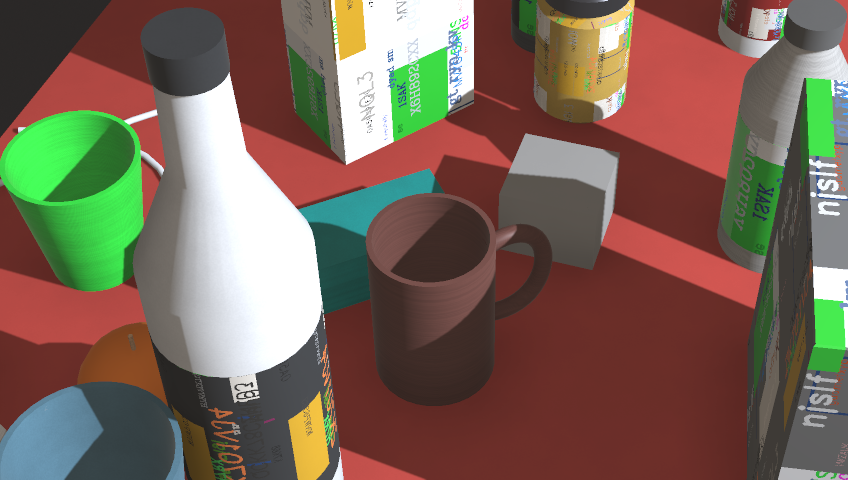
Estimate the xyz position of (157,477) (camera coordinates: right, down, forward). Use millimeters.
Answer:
(-127, 113, 674)

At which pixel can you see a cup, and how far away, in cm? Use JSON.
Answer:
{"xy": [76, 171], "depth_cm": 83.7}

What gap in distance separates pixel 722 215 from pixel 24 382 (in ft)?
1.342

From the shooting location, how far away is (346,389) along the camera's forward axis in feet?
2.543

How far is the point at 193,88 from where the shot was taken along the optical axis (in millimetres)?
509

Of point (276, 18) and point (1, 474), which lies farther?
point (276, 18)

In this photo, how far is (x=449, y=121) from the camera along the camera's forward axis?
0.925 metres

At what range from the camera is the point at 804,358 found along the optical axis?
22.17 inches

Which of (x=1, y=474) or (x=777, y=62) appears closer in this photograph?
(x=1, y=474)

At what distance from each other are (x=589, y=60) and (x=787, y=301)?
285mm

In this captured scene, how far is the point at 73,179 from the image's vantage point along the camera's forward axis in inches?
33.06

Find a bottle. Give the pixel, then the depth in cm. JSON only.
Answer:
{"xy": [229, 279], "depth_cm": 56.0}

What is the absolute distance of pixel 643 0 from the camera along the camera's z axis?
100.8 cm

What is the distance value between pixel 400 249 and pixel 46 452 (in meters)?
0.215

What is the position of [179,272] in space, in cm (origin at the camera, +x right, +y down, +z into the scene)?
(-9.7, 1.3, 56.1)

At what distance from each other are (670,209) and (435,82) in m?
0.168

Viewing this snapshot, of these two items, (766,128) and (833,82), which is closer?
(833,82)

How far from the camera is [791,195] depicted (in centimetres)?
65.6

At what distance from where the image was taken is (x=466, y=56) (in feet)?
2.962
